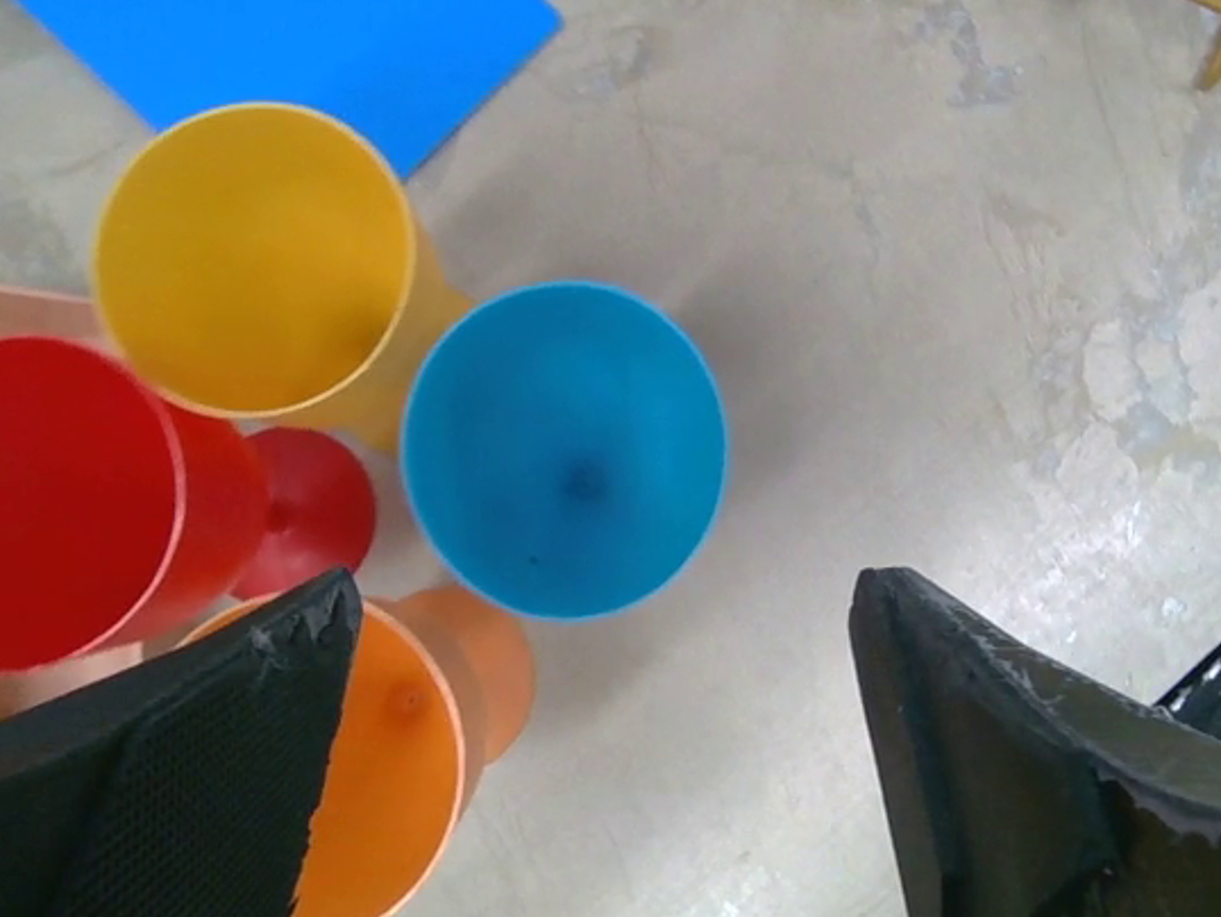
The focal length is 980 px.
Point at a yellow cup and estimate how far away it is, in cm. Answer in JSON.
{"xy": [278, 300], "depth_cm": 32.0}
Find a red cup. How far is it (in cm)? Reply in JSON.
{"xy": [57, 498], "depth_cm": 29.0}
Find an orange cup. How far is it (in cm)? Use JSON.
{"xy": [384, 763], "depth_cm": 31.6}
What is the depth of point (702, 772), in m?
0.392
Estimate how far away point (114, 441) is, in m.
0.298
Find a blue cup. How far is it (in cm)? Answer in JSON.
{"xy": [566, 448], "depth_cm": 33.0}
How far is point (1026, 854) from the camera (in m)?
0.091
